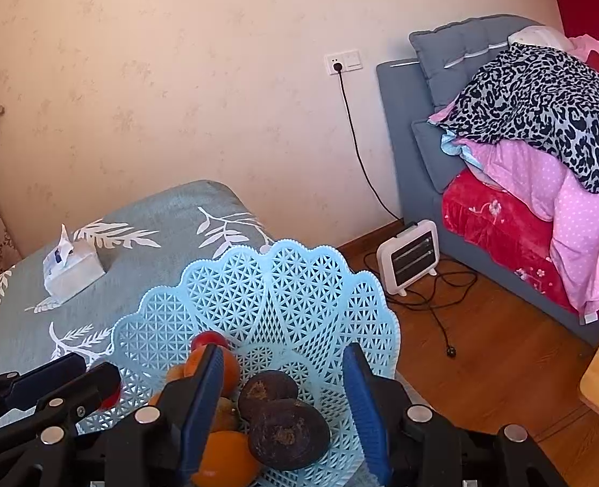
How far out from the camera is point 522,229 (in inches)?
38.62

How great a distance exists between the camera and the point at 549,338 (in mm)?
918

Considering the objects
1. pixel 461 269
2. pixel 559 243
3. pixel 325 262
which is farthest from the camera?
pixel 461 269

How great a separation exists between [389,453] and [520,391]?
1091mm

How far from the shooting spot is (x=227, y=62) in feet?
3.693

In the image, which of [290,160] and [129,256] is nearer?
[129,256]

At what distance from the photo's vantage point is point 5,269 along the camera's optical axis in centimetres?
89.7

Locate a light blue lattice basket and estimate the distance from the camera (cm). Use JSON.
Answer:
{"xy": [284, 293], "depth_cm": 25.4}

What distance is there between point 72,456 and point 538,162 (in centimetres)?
119.6

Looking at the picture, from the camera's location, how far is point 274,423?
0.150 metres

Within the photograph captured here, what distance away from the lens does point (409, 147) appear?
142.8cm

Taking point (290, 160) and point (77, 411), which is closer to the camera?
point (77, 411)

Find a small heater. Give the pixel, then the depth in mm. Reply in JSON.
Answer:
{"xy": [411, 256], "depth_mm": 1311}

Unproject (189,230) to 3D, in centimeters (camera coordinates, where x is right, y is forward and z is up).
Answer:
(-16.6, 48.5, 2.1)

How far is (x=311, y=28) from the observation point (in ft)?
3.917

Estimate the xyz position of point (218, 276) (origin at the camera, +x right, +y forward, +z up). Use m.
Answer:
(-0.067, 0.269, -0.027)

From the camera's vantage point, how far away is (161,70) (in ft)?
3.402

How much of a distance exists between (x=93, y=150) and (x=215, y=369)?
4.086 ft

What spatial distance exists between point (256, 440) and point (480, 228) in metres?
1.266

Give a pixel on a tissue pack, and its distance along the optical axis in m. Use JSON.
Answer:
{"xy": [72, 268], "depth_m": 0.399}
